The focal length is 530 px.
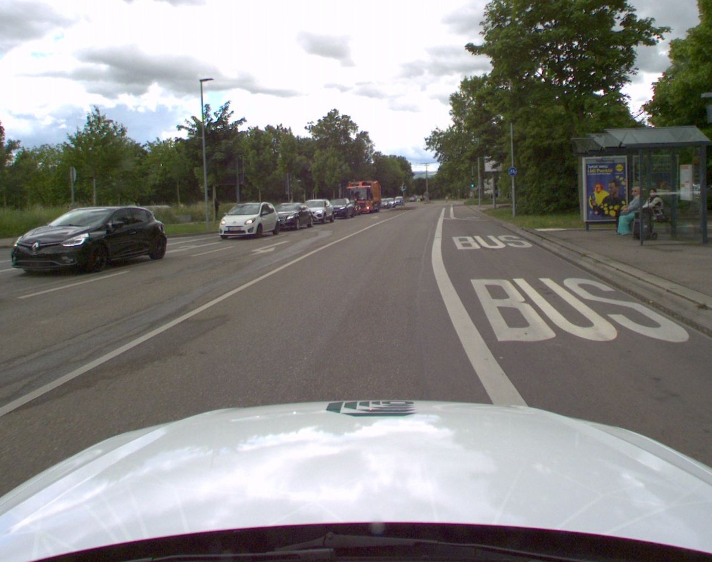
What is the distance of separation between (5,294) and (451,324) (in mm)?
7064

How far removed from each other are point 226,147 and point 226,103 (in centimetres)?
268

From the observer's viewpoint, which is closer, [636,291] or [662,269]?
[636,291]

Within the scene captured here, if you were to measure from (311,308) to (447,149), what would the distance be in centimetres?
6612

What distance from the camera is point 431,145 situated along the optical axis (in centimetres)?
7280

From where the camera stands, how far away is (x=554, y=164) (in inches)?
965

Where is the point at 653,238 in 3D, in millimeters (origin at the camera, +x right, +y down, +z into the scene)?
(7366, -1072, 13123)

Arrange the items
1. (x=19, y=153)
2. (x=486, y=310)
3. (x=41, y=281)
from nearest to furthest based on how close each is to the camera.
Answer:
(x=486, y=310)
(x=41, y=281)
(x=19, y=153)

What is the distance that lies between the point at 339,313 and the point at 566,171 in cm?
2104

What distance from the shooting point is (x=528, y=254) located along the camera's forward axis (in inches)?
492

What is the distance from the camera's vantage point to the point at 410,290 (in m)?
8.52

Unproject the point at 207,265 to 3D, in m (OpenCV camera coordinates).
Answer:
(-3.25, -0.37, 11.88)

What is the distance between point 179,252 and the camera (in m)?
15.3

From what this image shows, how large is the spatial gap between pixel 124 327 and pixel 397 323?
3236 mm

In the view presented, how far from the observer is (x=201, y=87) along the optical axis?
27.7m

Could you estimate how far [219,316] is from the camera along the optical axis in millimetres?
6964

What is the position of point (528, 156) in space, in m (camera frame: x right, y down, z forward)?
(8.29, -5.90, 24.92)

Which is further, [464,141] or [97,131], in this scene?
[464,141]

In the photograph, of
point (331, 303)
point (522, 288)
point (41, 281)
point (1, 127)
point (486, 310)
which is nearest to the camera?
point (486, 310)

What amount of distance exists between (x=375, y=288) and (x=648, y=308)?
388cm

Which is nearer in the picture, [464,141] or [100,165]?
[100,165]

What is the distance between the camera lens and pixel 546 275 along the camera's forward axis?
31.4 ft

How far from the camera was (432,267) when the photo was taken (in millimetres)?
10996
